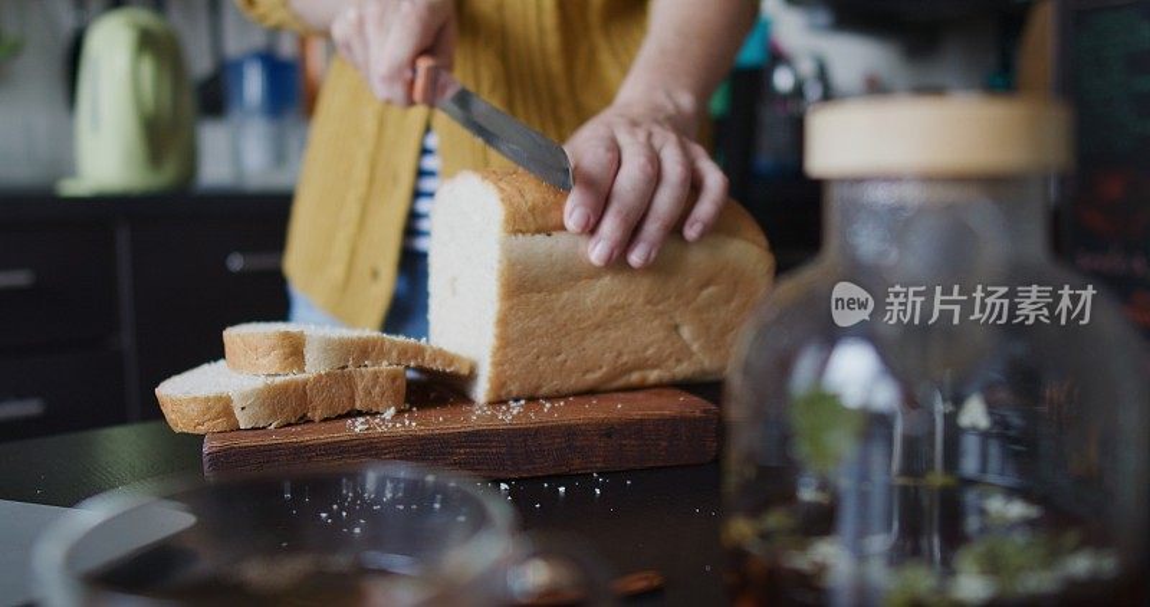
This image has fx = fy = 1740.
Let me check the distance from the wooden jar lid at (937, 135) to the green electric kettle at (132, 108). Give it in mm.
Just about 1685 mm.
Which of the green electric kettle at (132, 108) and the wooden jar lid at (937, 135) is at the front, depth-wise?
That's the wooden jar lid.
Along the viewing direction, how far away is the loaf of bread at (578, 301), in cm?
114.0 cm, roughly.
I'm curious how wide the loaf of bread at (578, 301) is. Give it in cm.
Around 13.1 cm, I'd say.
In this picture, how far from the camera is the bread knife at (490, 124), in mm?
It's roughly 1138 mm from the lens.
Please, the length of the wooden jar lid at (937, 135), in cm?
About 9.6 cm.
